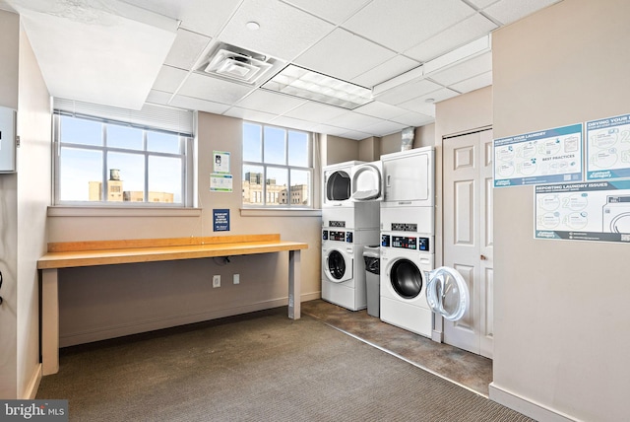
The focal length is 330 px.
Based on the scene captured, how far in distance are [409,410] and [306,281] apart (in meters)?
2.90

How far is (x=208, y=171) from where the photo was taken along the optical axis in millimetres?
4082

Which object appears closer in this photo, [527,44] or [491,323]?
[527,44]

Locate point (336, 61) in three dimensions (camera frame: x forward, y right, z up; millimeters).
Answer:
(2773, 179, 1260)

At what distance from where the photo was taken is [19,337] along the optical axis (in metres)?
2.03

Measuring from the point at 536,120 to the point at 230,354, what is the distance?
3.08 meters

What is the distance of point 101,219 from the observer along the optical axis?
3.45m

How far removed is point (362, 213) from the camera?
14.6 ft

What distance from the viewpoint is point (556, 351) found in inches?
79.4

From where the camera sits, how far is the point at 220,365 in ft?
9.32

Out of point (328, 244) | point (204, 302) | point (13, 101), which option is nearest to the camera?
point (13, 101)

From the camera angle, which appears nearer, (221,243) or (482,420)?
(482,420)

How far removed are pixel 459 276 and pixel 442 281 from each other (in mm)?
190

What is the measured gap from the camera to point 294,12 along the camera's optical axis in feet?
6.97

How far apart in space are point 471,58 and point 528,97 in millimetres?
594

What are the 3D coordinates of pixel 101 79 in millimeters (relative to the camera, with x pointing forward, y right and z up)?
(2783, -1806, 1114)

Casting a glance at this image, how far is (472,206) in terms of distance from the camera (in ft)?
10.4

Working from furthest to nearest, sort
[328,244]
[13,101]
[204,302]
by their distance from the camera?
[328,244] → [204,302] → [13,101]

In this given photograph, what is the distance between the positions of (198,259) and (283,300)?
4.54 feet

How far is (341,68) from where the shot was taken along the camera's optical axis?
2.90m

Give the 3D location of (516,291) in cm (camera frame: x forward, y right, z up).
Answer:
(222, 136, -54)

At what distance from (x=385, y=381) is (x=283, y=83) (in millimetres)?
2835

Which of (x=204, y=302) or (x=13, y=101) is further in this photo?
(x=204, y=302)
